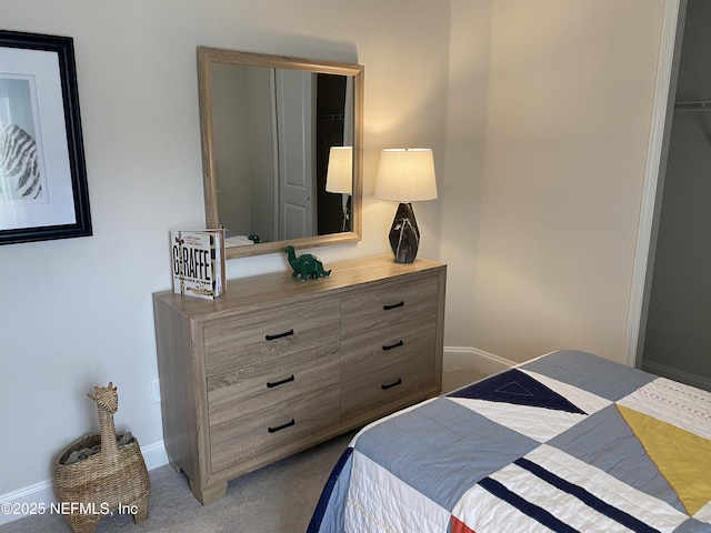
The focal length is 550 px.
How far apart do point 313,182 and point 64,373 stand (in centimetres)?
142

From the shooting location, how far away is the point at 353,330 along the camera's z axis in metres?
2.59

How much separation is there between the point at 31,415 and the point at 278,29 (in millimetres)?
1938

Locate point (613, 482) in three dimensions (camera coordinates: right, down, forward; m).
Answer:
(0.66, 0.55, 1.41)

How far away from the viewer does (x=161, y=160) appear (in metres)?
2.31

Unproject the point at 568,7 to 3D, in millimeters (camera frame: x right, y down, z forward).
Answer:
(1087, -1325, 2826)

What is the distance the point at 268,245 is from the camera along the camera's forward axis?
2646mm

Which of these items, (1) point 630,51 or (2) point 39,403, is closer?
(2) point 39,403

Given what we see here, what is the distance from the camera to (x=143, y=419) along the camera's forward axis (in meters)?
2.44

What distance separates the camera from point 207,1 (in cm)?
231

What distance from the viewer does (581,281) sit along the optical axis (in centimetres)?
300

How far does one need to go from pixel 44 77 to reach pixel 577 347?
2813mm

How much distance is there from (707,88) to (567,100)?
95cm

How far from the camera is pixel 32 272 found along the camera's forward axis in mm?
2076

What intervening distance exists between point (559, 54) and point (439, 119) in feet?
2.47

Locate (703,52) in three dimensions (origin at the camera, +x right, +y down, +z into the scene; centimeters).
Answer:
(198, -122, 314)

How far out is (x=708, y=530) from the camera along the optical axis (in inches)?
49.3

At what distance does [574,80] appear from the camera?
2.85m

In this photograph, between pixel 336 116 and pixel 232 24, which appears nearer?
pixel 232 24

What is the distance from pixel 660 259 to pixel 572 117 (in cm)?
121

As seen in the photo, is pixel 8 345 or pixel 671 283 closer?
pixel 8 345

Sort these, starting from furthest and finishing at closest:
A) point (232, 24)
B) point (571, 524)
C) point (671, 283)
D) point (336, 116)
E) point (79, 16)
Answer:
point (671, 283) → point (336, 116) → point (232, 24) → point (79, 16) → point (571, 524)

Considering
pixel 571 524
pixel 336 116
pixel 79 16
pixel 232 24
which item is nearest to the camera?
pixel 571 524
